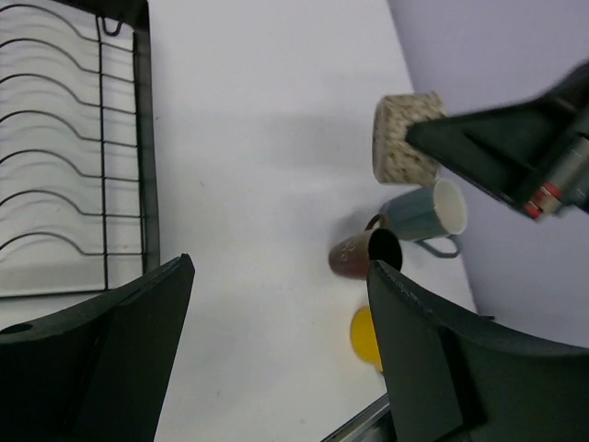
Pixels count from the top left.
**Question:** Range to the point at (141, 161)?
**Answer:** 35 cm

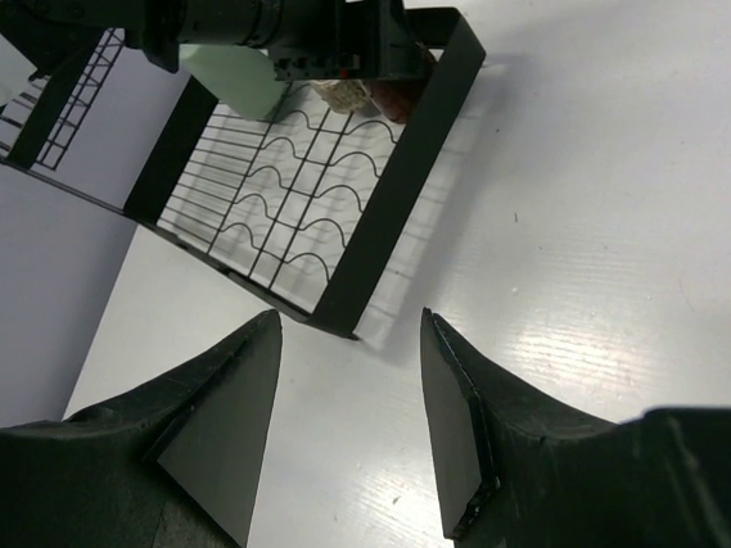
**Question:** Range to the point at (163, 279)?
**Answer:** 67 cm

